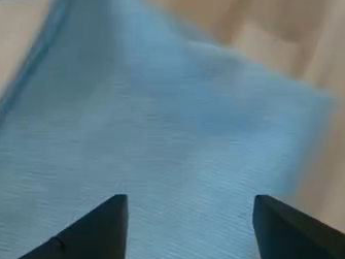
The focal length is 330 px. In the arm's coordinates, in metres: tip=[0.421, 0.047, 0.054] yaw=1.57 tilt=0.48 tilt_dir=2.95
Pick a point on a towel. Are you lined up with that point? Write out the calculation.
Towel: at (142, 141)
Going straight down, the gripper lands at: (173, 205)
Gap right in the image ≈ -0.016 m
Gap up in the image ≈ 0.033 m
Image right, in the arm's axes = (cos(yaw), sin(yaw)) = (cos(1.57), sin(1.57)) = (0.001, 1.000)
Image up, in the arm's axes = (-sin(yaw), cos(yaw)) = (-1.000, 0.001)
Move = gap right * image right + gap up * image up = -0.016 * (0.001, 1.000) + 0.033 * (-1.000, 0.001) = (-0.033, -0.016) m
New position = tip + move = (0.421, 0.047) + (-0.033, -0.016) = (0.388, 0.031) m
Distance to move = sqrt((-0.033)^2 + (-0.016)^2) = 0.037 m
Lined up (within 0.02 m)? 0.037 >= 0.02, so no
